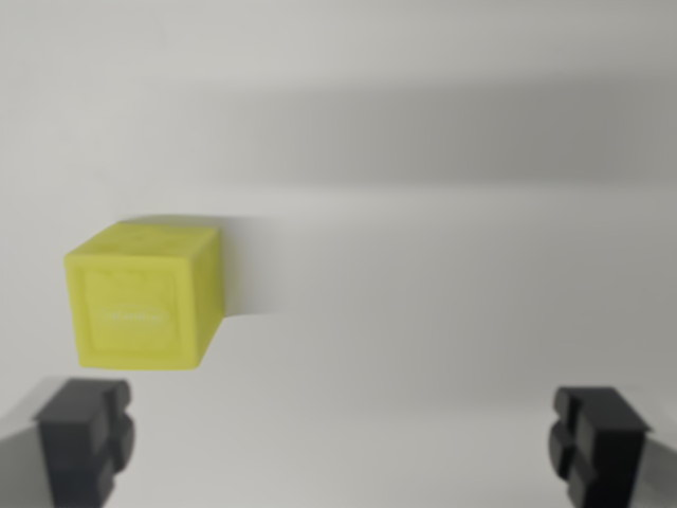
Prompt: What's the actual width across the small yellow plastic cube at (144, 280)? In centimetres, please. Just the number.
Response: 7.1

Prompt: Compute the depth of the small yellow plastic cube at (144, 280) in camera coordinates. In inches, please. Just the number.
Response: 9.3

